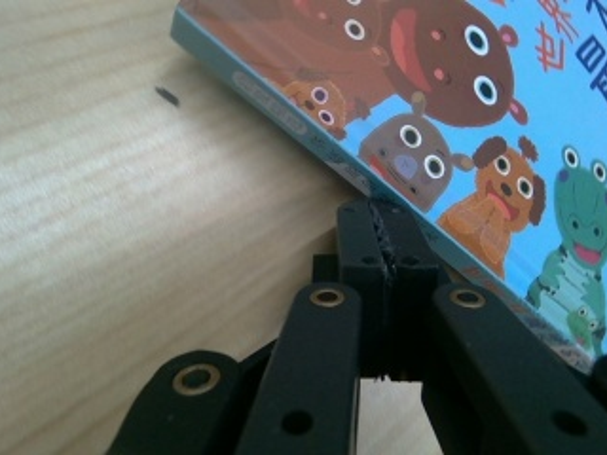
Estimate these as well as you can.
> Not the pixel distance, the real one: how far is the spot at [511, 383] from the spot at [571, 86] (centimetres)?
13.3 cm.
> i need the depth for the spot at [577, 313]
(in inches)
4.5 in.
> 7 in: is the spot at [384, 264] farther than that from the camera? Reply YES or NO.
NO.
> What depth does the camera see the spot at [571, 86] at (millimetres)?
140 mm.
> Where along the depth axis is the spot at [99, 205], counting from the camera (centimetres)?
9.2 cm.
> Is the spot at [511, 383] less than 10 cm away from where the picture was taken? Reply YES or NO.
YES.
